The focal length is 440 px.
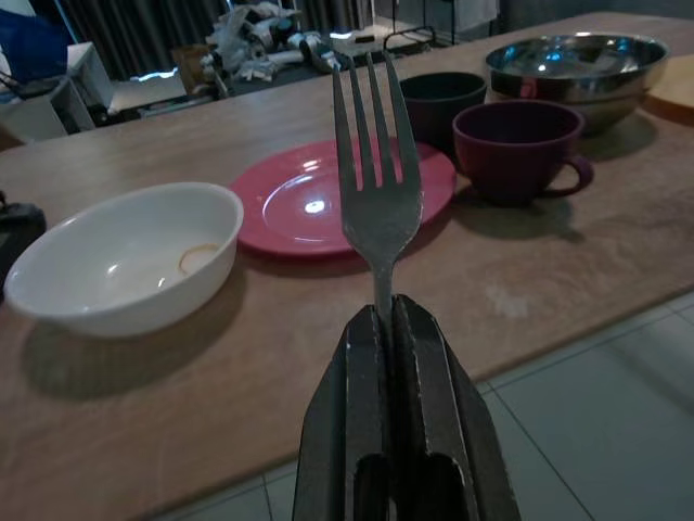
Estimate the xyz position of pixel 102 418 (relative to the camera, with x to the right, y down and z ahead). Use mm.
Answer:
(-129, 82, 230)

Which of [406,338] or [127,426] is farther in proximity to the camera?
[127,426]

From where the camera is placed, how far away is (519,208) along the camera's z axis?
0.341m

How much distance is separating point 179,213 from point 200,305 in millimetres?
88

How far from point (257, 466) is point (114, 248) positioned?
0.666 ft

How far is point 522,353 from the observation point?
0.764 ft

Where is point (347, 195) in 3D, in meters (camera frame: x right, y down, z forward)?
(-0.001, -0.019, 0.130)

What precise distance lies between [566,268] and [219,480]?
0.761 feet

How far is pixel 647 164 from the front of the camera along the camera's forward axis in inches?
14.45

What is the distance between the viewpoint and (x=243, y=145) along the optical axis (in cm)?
52.9

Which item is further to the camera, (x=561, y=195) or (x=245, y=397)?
(x=561, y=195)

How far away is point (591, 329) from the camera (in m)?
0.242

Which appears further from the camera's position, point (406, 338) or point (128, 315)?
point (128, 315)

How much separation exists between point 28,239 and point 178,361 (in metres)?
0.214

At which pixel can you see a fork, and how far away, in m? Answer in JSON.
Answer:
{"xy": [374, 187], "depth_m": 0.129}

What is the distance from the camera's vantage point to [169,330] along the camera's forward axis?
27.3 centimetres

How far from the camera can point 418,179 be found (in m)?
0.128

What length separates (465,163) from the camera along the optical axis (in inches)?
13.77
